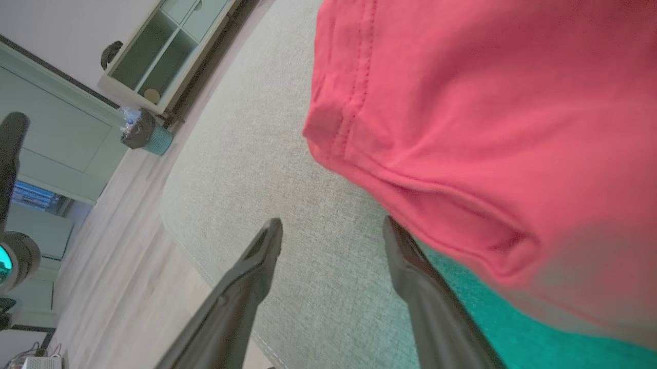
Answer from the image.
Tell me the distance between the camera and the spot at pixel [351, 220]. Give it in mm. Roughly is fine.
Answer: 136 mm.
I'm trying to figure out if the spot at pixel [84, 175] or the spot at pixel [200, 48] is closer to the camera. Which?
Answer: The spot at pixel [200, 48].
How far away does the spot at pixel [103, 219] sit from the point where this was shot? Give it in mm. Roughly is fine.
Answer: 2065 mm.
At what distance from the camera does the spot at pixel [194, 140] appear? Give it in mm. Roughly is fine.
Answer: 359 mm.
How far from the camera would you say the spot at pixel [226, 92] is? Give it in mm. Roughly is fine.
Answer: 343 mm.
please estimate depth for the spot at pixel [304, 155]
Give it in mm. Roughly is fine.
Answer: 178 mm.
